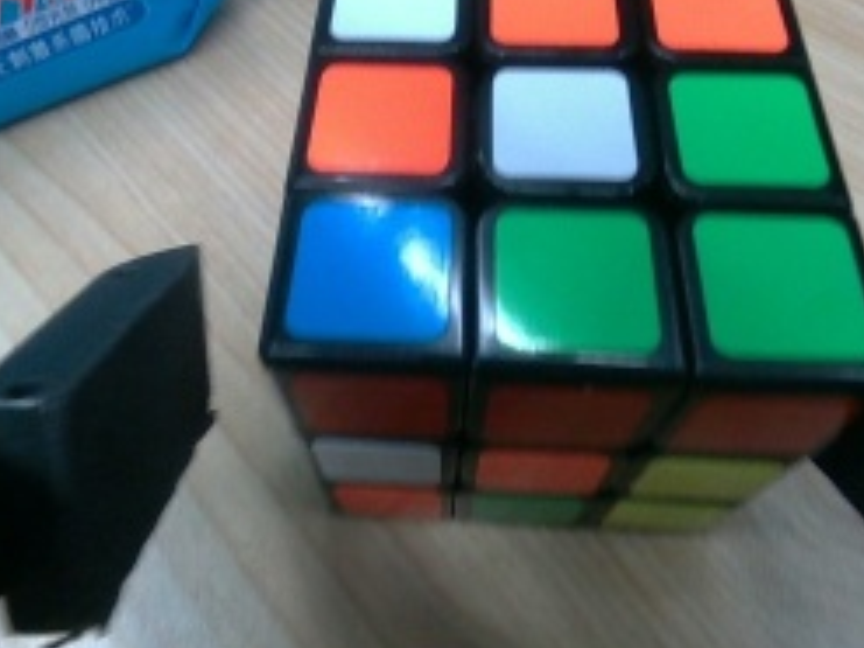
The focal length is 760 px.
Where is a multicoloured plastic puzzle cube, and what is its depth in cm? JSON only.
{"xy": [575, 338], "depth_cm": 6.2}
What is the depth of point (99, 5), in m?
0.141
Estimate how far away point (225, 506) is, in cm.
11.4
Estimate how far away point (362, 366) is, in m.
0.061
